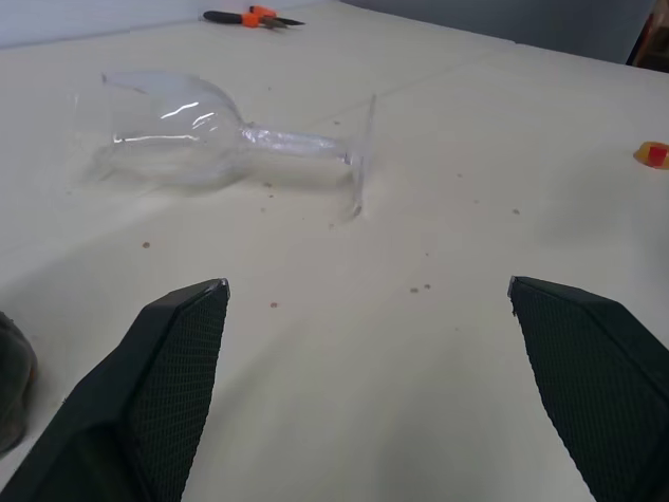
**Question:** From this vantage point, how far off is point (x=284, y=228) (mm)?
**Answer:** 240 millimetres

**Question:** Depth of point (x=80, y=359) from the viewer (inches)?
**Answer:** 6.4 inches

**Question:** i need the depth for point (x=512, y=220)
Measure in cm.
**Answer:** 26.2 centimetres

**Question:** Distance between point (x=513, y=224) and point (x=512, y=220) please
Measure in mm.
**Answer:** 5 millimetres

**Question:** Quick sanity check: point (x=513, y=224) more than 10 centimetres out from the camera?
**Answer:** Yes

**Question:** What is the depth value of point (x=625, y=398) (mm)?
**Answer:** 64 millimetres

